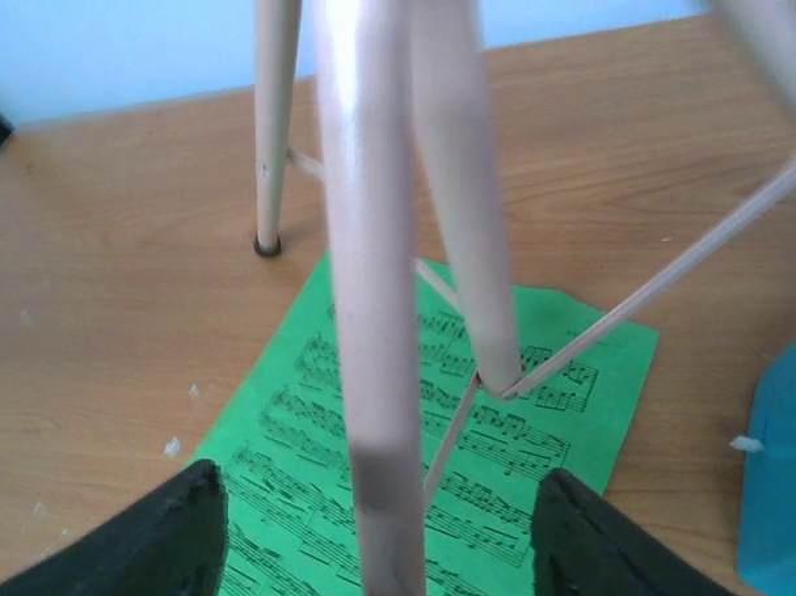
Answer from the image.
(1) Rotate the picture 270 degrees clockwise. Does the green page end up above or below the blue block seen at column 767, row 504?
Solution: Below
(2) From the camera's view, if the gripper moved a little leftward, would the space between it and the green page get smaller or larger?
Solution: Smaller
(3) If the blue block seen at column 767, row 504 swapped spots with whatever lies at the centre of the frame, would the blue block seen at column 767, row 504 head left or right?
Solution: Left
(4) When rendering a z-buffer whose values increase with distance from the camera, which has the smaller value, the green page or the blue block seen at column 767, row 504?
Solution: The blue block
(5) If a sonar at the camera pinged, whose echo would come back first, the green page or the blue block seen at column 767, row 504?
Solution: The blue block
